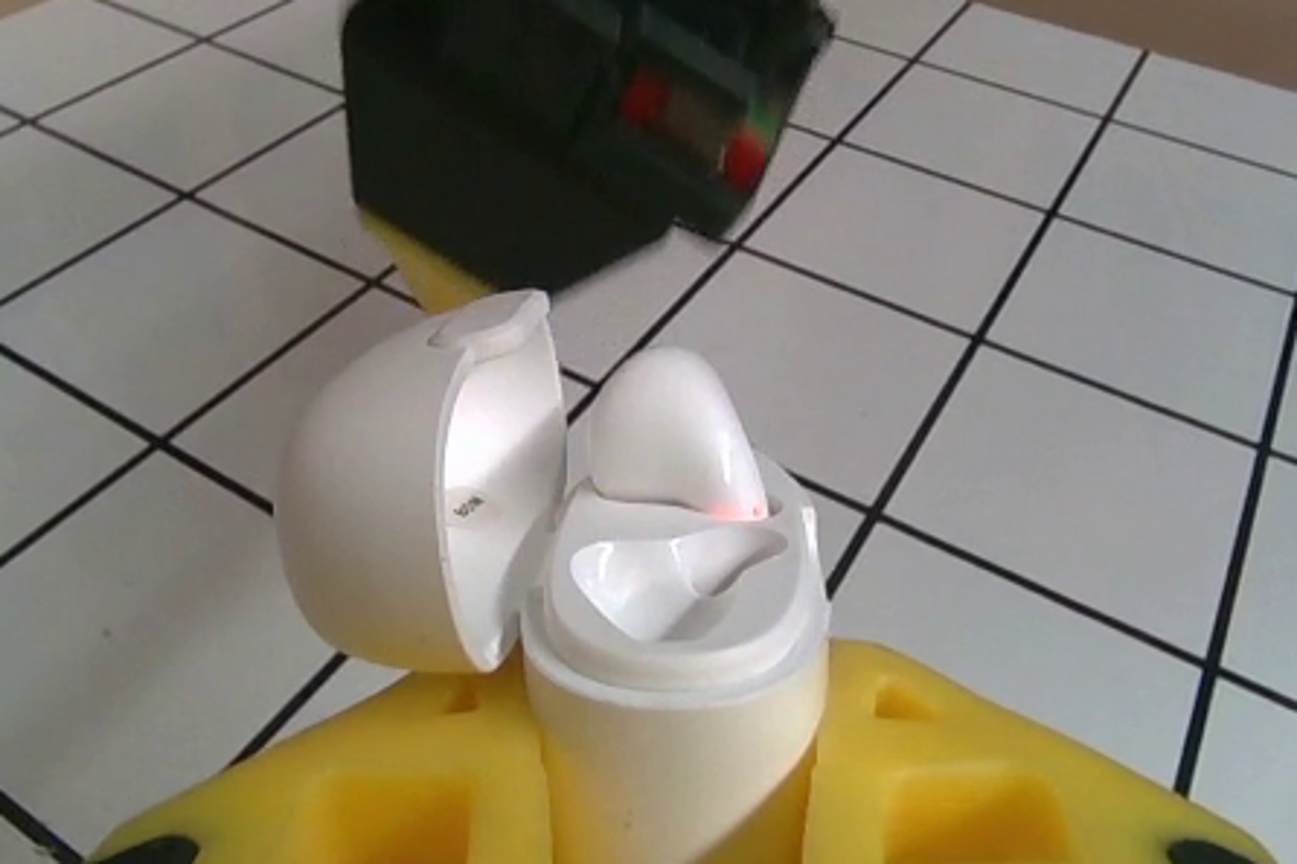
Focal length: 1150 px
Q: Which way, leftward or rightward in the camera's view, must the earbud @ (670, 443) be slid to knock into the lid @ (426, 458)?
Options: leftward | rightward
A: leftward
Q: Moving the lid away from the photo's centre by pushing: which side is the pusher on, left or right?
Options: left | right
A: right
